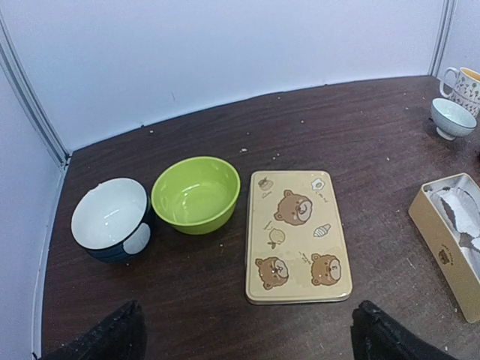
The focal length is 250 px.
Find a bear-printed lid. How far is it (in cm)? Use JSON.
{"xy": [297, 258], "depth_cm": 27.5}
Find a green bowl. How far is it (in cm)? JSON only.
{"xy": [196, 193], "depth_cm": 35.1}
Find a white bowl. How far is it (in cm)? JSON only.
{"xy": [448, 129], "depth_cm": 38.3}
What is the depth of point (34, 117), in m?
0.407
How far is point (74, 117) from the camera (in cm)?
47.1
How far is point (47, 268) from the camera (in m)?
0.290
